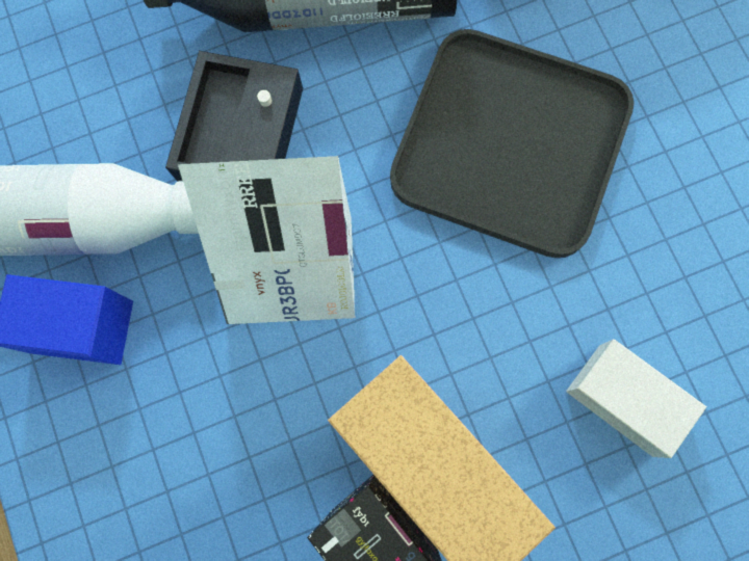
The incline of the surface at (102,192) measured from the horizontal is 20°.
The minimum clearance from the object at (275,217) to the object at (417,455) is 0.05m.
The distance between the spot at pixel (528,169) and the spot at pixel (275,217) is 0.16m.
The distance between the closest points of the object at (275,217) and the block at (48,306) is 0.06m.
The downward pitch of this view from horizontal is 78°.
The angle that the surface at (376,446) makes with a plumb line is 90°.
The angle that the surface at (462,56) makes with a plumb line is 90°.
